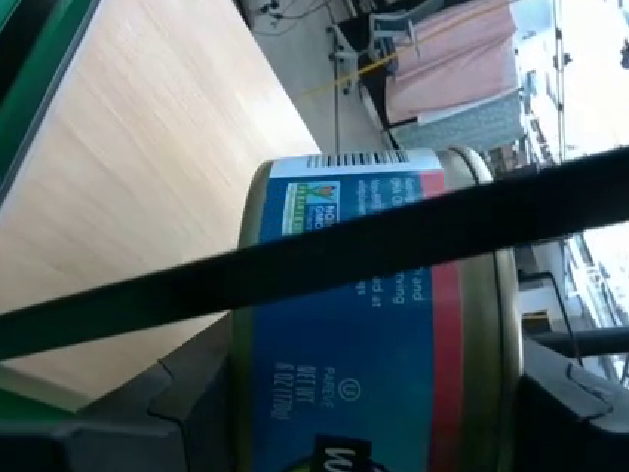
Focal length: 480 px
Between the shelf located at 123,189 and the point at 447,420, the one closer to the camera is the point at 447,420.
Looking at the point at 66,227 and the point at 310,457, what sits nearer the lens is the point at 310,457.
Comparing the point at 147,196 and the point at 18,328, the smaller distance from the camera belongs to the point at 18,328.
